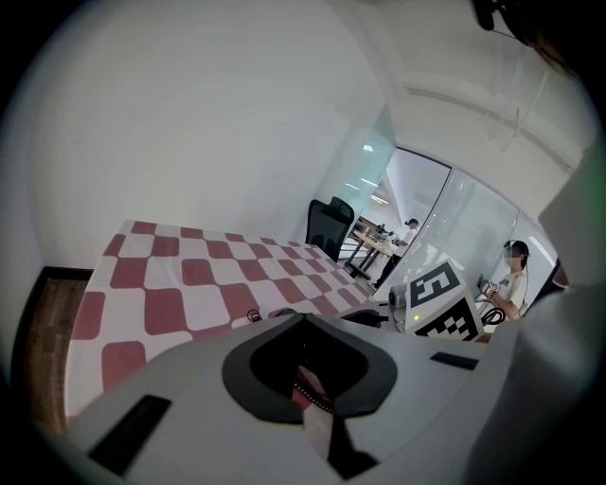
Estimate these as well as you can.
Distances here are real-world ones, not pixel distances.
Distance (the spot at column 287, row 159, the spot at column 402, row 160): 2.149 m
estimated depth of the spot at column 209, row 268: 0.289 m
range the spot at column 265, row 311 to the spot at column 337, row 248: 1.233 m
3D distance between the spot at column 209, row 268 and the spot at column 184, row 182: 0.730 m
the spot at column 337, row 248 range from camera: 1.425 m
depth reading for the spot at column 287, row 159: 1.009 m
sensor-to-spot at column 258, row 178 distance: 0.959 m
